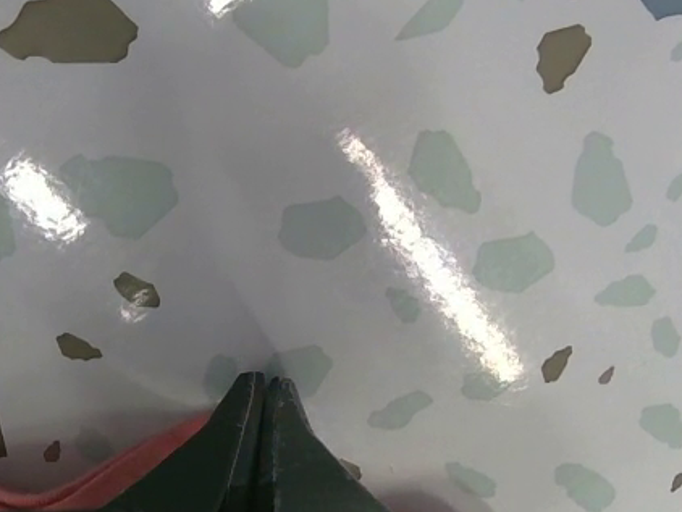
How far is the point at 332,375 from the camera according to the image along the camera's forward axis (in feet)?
0.495

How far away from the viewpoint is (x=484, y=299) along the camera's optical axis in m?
0.150

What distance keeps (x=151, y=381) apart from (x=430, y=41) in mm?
98

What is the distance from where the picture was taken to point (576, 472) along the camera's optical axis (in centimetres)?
16.8

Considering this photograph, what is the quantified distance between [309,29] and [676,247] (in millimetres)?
99

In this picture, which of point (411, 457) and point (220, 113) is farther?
point (411, 457)

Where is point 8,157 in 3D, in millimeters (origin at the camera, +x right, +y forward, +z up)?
(-69, 127, 21)

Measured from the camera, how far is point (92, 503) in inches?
5.76

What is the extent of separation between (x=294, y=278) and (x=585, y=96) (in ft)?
0.244

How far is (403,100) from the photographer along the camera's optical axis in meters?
0.135

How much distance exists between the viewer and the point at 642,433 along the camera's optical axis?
0.167 meters

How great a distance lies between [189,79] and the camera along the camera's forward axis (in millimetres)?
128

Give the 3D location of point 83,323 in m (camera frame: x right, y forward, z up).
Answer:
(-0.059, 0.139, -0.015)

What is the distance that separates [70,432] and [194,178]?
0.070 m

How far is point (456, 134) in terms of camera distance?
138 mm

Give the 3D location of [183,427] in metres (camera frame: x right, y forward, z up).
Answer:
(-0.038, 0.149, -0.042)

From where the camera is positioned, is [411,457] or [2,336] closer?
[2,336]

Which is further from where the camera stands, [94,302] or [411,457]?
[411,457]

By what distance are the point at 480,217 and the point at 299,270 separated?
0.139 feet

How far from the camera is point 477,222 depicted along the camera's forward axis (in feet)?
0.475

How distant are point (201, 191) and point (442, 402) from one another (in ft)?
0.256
